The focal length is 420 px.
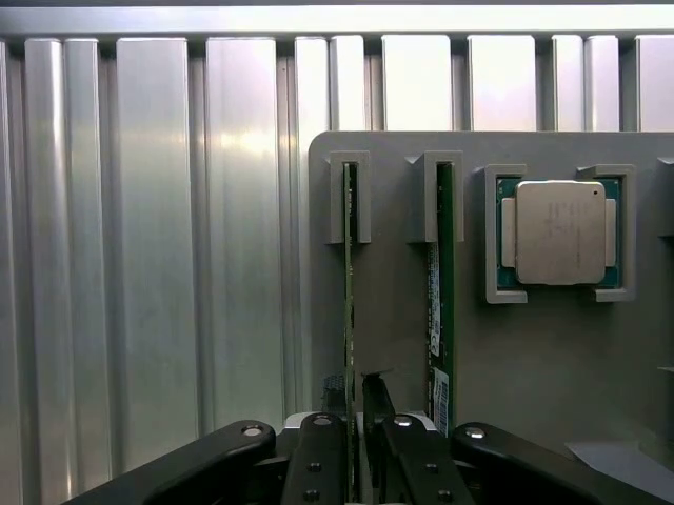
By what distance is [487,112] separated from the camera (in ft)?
0.620

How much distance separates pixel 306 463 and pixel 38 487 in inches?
6.86

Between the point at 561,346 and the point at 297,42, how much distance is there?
0.597 feet

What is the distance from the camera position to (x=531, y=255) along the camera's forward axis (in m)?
0.170

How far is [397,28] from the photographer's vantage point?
188 millimetres

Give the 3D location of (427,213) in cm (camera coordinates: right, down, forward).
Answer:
(3.5, -1.7, 16.0)

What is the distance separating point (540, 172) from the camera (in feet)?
0.602

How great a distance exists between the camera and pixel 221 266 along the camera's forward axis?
0.187 m

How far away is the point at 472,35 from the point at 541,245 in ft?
0.336

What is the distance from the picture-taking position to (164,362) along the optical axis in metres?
0.187

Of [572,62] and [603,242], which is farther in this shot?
[572,62]

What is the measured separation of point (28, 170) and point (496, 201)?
8.08 inches

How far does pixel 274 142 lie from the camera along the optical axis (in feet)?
0.614

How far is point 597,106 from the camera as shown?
0.628 feet

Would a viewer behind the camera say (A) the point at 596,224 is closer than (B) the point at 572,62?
Yes

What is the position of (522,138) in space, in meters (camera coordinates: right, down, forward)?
(0.083, -0.053, 0.184)

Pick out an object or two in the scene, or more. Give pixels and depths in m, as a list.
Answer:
- grey holder plate (526, 357): 0.184 m
- ribbed aluminium table (158, 262): 0.186 m
- square silver CPU (559, 233): 0.170 m
